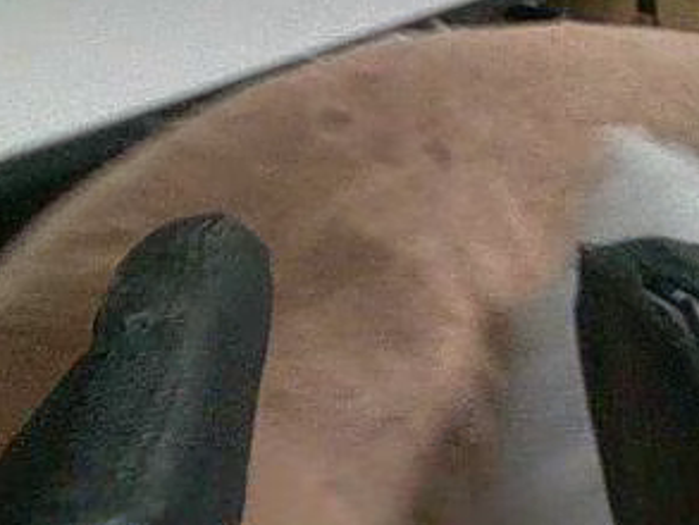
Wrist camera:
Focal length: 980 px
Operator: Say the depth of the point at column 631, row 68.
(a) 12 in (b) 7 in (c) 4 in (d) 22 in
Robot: d
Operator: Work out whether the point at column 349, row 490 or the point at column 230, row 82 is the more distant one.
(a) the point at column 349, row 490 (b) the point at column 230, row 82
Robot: b
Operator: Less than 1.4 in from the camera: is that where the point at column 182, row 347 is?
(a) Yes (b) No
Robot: b
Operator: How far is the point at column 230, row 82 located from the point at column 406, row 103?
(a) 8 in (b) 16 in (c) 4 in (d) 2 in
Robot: c
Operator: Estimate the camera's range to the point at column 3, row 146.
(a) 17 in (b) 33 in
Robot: a
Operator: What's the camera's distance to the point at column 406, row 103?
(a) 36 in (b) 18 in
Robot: b
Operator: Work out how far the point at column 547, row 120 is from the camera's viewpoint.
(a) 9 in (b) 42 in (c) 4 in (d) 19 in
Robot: d
